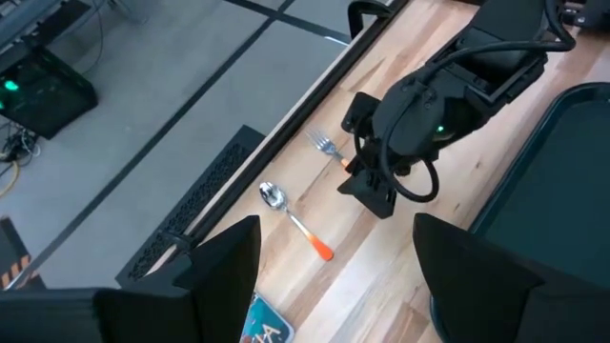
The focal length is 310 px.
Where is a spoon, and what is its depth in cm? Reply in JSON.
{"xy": [274, 196], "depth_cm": 53.7}
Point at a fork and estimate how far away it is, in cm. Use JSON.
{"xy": [325, 146], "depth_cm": 56.5}
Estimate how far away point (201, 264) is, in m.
0.069
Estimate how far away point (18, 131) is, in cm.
232.3
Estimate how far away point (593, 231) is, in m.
0.394
